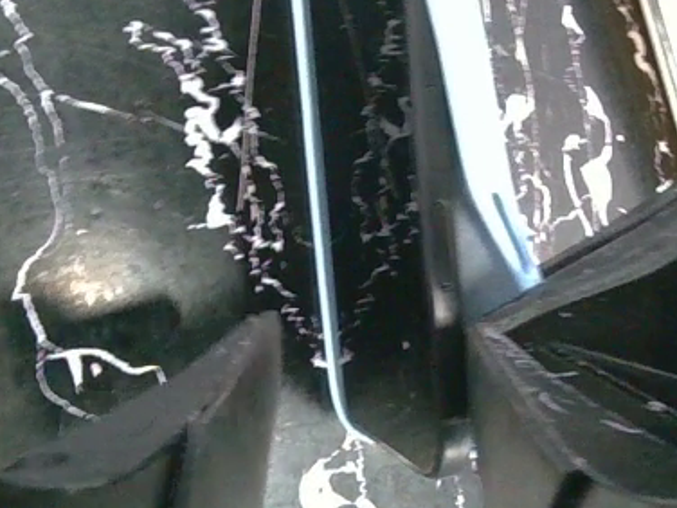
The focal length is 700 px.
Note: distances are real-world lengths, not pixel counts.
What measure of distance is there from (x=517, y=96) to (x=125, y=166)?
14.0 cm

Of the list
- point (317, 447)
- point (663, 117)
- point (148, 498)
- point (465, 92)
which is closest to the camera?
point (148, 498)

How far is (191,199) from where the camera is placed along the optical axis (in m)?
0.190

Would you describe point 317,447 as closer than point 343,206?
No

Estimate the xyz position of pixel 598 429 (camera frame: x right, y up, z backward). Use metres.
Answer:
(0.033, -0.022, -0.086)

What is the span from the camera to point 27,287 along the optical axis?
170 mm

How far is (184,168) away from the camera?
0.189 m

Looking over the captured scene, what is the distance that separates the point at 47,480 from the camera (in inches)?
2.74

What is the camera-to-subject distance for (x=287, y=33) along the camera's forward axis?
0.670ft

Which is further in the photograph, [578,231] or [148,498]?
[578,231]

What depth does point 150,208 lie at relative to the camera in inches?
7.25

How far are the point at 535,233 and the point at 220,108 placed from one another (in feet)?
0.402

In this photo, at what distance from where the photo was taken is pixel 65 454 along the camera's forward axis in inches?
3.19

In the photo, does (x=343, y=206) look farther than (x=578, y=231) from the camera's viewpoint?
No

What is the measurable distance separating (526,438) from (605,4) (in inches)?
9.38

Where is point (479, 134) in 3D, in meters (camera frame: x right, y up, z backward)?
(0.029, 0.024, -0.141)

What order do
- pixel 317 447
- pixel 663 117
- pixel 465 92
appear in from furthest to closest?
1. pixel 663 117
2. pixel 317 447
3. pixel 465 92

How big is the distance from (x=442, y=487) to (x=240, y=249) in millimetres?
104

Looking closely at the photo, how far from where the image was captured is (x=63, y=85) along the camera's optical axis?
0.573 feet

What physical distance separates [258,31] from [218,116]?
0.028 m

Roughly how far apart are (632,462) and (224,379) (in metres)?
0.061

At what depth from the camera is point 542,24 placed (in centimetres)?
25.5

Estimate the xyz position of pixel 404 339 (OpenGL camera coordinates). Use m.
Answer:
(0.015, -0.019, -0.157)
